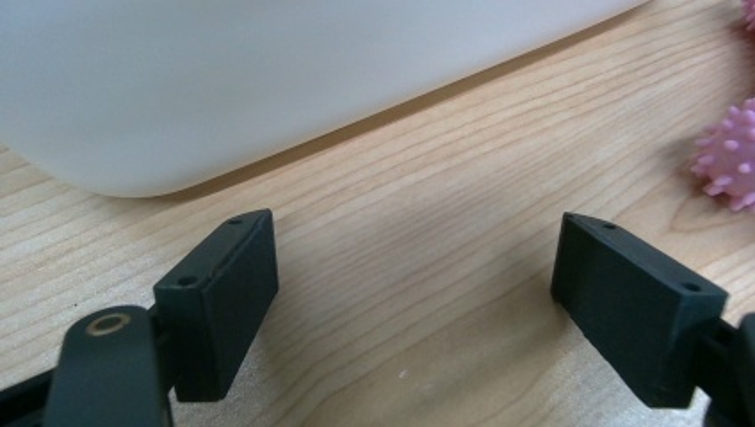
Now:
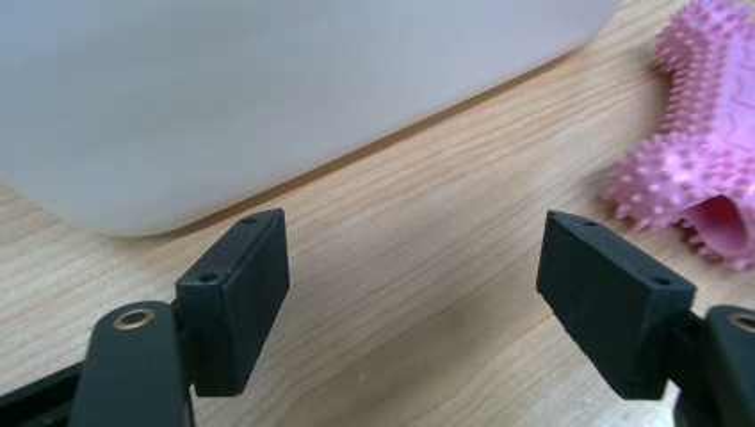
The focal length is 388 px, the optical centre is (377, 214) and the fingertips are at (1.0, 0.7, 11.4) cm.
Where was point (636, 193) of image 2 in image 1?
[745, 161]
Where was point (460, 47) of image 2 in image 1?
out of view
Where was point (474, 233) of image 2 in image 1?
[533, 208]
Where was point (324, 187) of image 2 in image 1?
[356, 150]
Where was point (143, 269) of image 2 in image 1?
[141, 237]
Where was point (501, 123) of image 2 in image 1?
[559, 85]
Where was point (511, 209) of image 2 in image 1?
[577, 181]
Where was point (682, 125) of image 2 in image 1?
out of view
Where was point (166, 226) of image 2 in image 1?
[168, 187]
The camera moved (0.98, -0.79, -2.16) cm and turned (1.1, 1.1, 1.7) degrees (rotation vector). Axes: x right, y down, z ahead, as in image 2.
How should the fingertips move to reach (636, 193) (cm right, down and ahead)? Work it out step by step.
Match in image 1: (745, 161)
Lens distortion: small
Corrected for the turn = (745, 161) rotated by (-1.1, -1.1, -1.7) degrees = (729, 159)
Disparity in x = 729 − 636 = 93 px
Pixels from centre = 729 − 377 = 352 px
Depth = (focal length × move right − pixels from centre × move ahead) ÷ disparity = (388 × 0.98 − 352 × (-2.16)) ÷ 93 = (380.24 − (-760.32)) ÷ 93 = 1140.56 ÷ 93 = 12.3 cm
Right of the camera = (x − centre x) × depth ÷ focal length = (636 − 377) × 12.3 ÷ 388 = 8.2 cm
Down from the camera = (y − centre y) × depth ÷ focal length = (193 − 214) × 12.3 ÷ 388 = -0.7 cm
From the fingertips = (right, down, depth) − fingertips = (8.2, -0.7, 12.3) − (1.0, 0.7, 11.4) = (7.2, -1.4, 0.9) cm
Between the fingers? no
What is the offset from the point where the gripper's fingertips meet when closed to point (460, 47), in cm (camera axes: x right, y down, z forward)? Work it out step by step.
Match in image 1: out of view, so can't triangulate
Depth ≈ 12.9 cm
Right of the camera = (x − centre x) × depth ÷ focal length = (460 − 377) × 12.9 ÷ 388 = 2.8 cm
Down from the camera = (y − centre y) × depth ÷ focal length = (47 − 214) × 12.9 ÷ 388 = -5.6 cm
From the fingertips = (right, down, depth) − fingertips = (2.8, -5.6, 12.9) − (1.0, 0.7, 11.4) = (1.8, -6.3, 1.5) cm
Between the fingers? no
